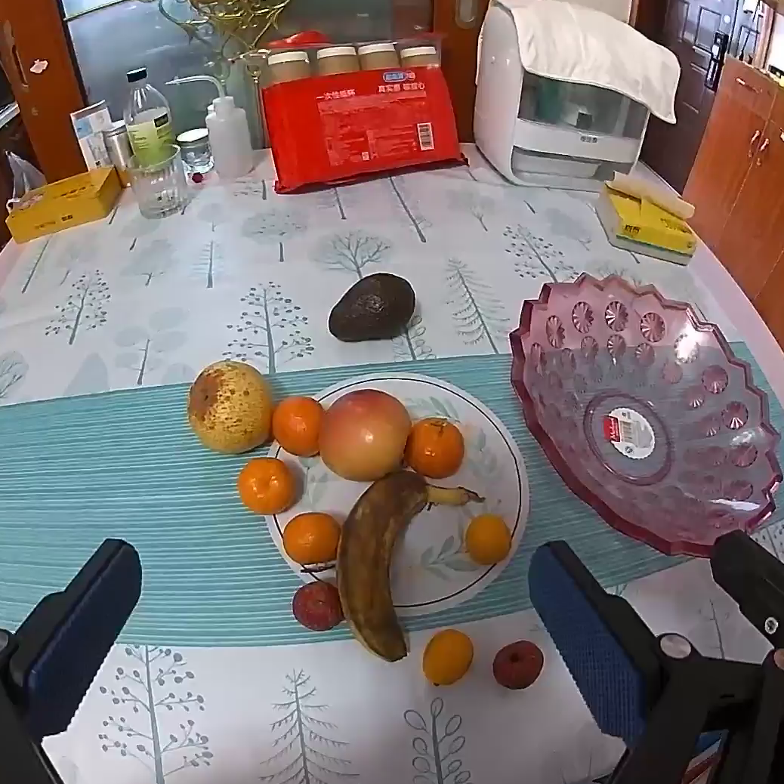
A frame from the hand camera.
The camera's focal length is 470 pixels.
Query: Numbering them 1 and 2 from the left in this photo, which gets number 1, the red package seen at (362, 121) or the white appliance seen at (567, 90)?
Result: The red package
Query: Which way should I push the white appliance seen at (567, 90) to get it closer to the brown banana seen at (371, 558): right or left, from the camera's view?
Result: Left
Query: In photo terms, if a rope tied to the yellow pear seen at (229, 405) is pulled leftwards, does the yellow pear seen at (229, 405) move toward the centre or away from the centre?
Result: Away from the centre
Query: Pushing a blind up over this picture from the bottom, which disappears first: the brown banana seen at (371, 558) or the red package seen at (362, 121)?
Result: The brown banana
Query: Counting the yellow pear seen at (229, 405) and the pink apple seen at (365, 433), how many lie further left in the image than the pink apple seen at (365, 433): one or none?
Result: One
